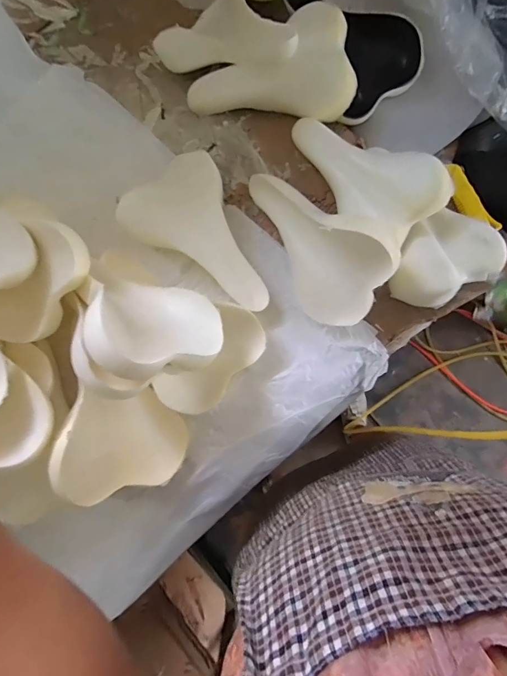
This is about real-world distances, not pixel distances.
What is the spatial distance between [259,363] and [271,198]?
9.46 inches

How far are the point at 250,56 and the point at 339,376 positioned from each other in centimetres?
47.7

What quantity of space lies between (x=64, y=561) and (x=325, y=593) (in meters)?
0.49

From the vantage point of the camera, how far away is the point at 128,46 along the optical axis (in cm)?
64.2

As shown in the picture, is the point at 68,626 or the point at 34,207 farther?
the point at 34,207

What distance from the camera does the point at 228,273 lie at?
1.833ft

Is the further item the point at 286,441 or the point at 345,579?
the point at 286,441

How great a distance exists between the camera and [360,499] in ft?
0.99

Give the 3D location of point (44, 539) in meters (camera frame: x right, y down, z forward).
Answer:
(-0.282, 0.270, 0.577)

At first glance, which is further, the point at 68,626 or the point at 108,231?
the point at 108,231

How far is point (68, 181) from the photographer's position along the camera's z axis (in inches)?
24.28

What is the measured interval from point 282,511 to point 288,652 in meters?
0.28

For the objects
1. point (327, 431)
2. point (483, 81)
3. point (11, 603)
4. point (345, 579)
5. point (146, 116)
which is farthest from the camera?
point (327, 431)

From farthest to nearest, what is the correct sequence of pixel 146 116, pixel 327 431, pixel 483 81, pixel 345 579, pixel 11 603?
1. pixel 327 431
2. pixel 146 116
3. pixel 483 81
4. pixel 11 603
5. pixel 345 579

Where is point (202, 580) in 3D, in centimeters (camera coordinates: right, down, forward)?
(-13.1, 63.8, 111.4)

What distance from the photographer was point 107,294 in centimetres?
52.0

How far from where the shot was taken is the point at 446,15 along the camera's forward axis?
0.51m

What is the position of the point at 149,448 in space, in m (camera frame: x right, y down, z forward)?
(-0.136, 0.143, 0.544)

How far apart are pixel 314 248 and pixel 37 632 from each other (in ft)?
1.49

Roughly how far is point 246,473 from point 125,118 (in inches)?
23.46

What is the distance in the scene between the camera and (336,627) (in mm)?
207

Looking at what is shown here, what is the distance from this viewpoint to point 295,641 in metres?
0.22

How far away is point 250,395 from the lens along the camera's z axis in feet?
1.88
